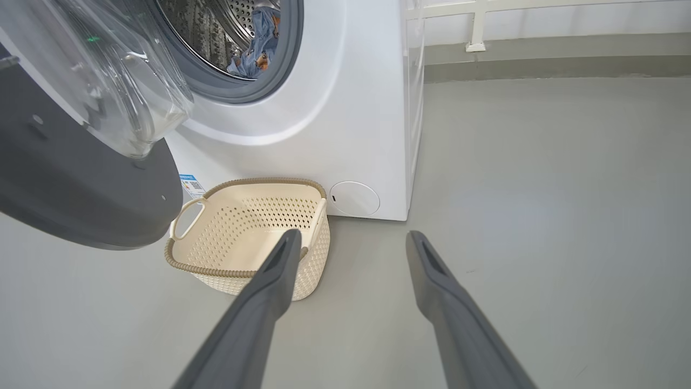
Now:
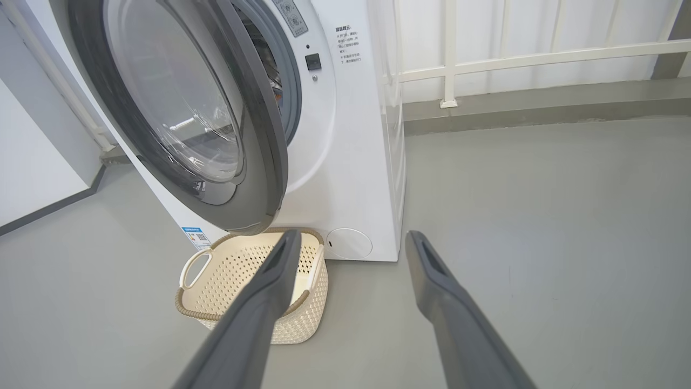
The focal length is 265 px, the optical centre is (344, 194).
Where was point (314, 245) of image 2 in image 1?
[316, 198]
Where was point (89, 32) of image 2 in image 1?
out of view
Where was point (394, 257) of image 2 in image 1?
[403, 216]
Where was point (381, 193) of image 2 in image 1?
[395, 143]
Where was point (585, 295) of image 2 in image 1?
[612, 268]
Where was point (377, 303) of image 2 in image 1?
[381, 263]
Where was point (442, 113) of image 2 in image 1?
[467, 57]
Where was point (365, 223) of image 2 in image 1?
[373, 177]
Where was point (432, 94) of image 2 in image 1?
[457, 37]
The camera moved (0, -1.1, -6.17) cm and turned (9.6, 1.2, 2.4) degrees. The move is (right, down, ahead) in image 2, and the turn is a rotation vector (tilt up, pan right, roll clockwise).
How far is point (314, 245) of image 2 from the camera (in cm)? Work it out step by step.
Match in image 1: (316, 198)
Lens distortion: small
Corrected for the turn = (316, 198) rotated by (-9.6, -1.2, -2.4) degrees = (311, 244)
Parallax in x = 311 - 314 = -3 px, too small to triangulate
Depth ≈ 57.8 cm
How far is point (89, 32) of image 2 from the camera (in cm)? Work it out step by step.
Match in image 1: out of view, so can't triangulate
Depth ≈ 39.8 cm
